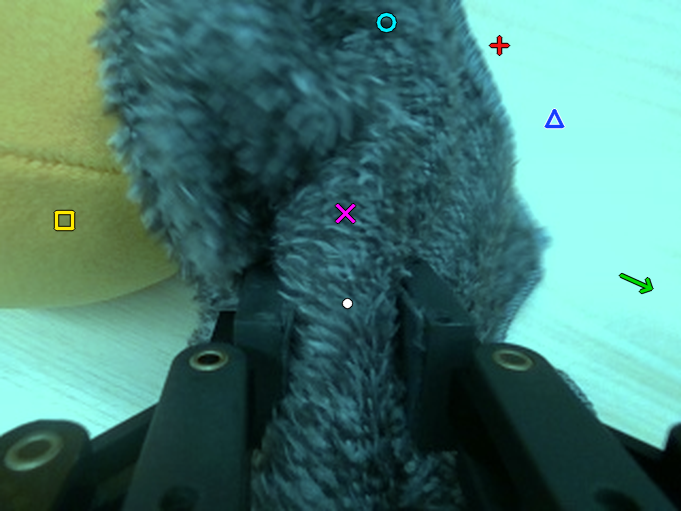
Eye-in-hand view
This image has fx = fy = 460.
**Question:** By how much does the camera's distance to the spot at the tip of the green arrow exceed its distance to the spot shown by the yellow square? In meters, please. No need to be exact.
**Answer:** 0.07

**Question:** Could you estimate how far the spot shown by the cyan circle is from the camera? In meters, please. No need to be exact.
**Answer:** 0.09

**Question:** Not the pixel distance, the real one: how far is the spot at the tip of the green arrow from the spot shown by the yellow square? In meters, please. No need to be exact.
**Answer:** 0.17

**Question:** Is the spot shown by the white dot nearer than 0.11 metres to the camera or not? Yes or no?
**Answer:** yes

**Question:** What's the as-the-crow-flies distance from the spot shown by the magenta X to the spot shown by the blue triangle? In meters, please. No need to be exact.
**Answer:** 0.13

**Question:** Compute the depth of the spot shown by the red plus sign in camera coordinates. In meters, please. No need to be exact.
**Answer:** 0.19

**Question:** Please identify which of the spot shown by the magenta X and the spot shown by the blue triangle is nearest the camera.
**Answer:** spot shown by the magenta X

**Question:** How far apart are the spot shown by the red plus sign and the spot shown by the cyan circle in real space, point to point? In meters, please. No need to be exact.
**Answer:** 0.12

